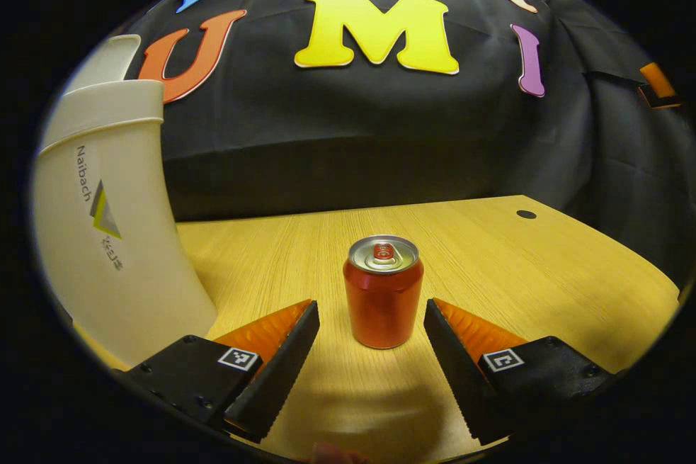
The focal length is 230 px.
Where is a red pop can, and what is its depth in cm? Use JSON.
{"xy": [384, 268], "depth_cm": 14.5}
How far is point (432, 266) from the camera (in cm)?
29.6
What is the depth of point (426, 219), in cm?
44.3
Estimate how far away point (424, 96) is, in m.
0.397
